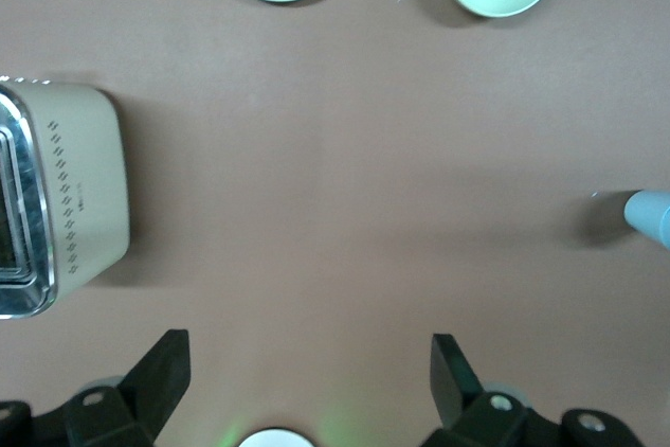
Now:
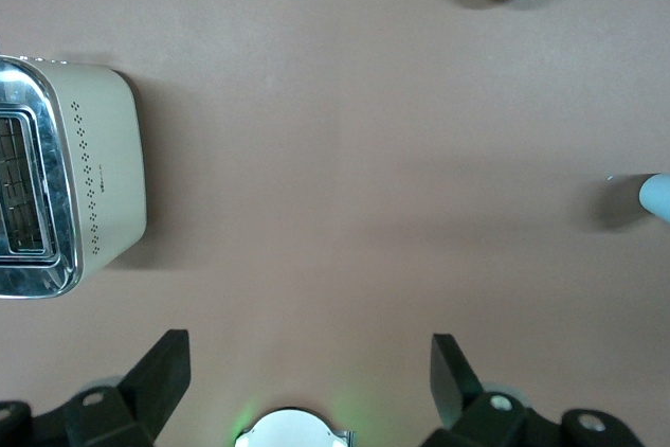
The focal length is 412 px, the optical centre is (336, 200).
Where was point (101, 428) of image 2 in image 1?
on the gripper
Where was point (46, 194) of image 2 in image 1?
[20, 213]
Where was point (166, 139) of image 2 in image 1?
[150, 156]
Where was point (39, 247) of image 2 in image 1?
[14, 266]
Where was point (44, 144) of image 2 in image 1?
[20, 164]
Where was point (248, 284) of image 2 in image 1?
[232, 301]
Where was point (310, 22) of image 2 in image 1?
[292, 41]
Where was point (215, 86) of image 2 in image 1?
[198, 104]
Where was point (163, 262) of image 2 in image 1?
[147, 279]
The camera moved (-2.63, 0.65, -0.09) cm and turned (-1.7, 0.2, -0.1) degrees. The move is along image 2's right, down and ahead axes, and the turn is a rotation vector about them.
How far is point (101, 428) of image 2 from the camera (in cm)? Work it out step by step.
In image 1: it moves with the camera, so can't triangulate
Depth ≈ 9.0 cm
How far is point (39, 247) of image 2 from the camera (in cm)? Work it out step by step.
In image 1: (14, 266)
Lens distortion: small
Corrected for the turn = (14, 266) rotated by (1.7, -0.2, 0.1) degrees = (13, 253)
Parallax in x = 13 - 39 = -26 px
Pixels from centre = 13 - 336 = -323 px
Depth = (focal length * move right - pixels from centre * move ahead) / parallax = (412 * (-2.63) - (-323) * (-0.09)) / (-26) = (-1083.56 - 29.07) / (-26) = -1112.63 / (-26) = 42.8 cm
